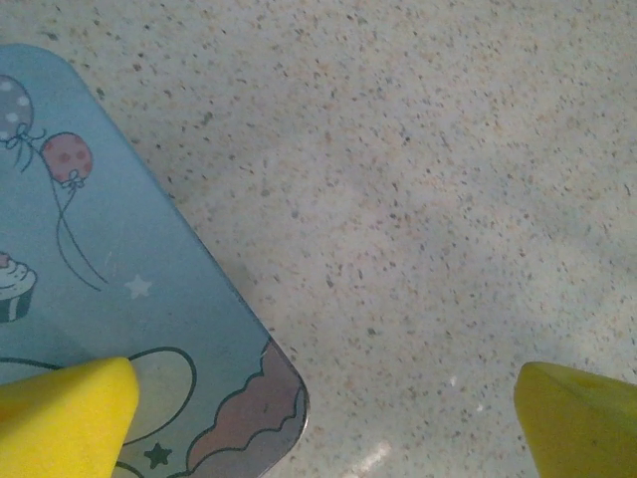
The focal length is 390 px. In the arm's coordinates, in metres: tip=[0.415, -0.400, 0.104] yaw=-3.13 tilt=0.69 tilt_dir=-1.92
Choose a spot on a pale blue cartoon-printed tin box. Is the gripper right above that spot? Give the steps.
Pale blue cartoon-printed tin box: at (106, 276)
Going straight down, the gripper lands at: (310, 371)
Error right in the image ~ -0.053 m
Error up in the image ~ 0.026 m
Image right, in the arm's axes = (cos(yaw), sin(yaw)) = (cos(-3.13), sin(-3.13)) = (-1.000, -0.012)
Image up, in the arm's axes = (-sin(yaw), cos(yaw)) = (0.012, -1.000)
Move = error right * image right + error up * image up = -0.053 * (-1.000, -0.012) + 0.026 * (0.012, -1.000) = (0.053, -0.025) m
Goal = tip + move = (0.415, -0.400) + (0.053, -0.025) = (0.468, -0.425) m
Length of the move = sqrt(0.053**2 + (-0.025)**2) = 0.059 m
Lined up (within 0.02 m)? 0.059 >= 0.02, so no
